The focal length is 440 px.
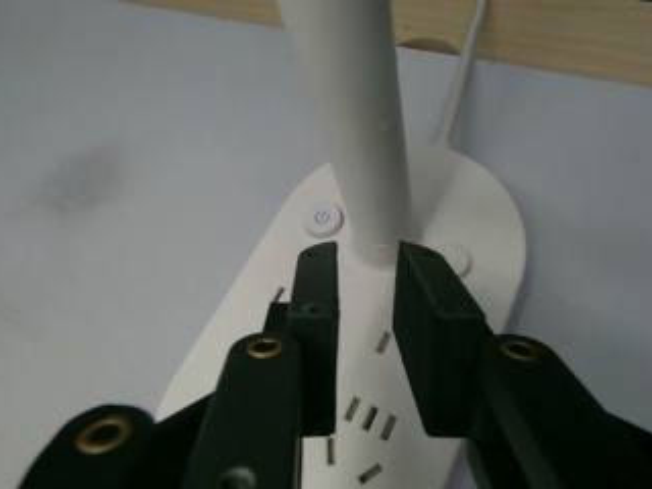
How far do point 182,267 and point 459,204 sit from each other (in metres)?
0.136

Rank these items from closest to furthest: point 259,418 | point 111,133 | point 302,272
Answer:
point 259,418 < point 302,272 < point 111,133

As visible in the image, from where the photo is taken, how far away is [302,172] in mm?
233

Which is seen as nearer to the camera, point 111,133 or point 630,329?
point 630,329

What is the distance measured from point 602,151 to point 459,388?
17.3cm

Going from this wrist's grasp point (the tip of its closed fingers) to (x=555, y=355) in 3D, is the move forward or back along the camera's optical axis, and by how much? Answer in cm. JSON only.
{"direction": "back", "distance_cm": 4.4}

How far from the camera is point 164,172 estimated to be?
259 millimetres

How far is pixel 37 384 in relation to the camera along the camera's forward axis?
20.8 cm

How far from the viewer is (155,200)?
24.9 centimetres

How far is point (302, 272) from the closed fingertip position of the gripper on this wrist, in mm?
25

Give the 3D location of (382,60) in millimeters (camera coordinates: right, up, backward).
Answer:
(12, 39, -93)

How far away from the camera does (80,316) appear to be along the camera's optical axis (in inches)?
8.69

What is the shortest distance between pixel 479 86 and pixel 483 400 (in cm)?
20.6

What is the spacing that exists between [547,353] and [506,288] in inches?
3.41

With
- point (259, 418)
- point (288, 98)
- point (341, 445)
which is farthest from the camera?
point (288, 98)

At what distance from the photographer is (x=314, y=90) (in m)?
0.101

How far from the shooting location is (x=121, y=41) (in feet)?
1.120

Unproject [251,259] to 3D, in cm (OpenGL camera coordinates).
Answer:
(-3.0, -0.6, -17.9)

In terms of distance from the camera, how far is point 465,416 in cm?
7.7

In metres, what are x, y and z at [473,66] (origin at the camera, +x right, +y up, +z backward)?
(0.081, 0.098, -0.244)

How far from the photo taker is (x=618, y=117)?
0.206 m

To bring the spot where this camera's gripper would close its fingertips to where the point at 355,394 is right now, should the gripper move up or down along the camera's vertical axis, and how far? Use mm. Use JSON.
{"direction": "down", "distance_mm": 42}

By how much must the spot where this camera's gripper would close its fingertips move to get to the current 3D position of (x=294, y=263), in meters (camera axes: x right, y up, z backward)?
(-0.020, -0.001, -0.061)

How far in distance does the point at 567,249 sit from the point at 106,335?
0.211m

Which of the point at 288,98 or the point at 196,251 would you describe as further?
the point at 288,98

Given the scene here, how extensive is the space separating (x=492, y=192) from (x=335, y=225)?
6.2cm

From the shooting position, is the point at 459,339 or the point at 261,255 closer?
the point at 459,339
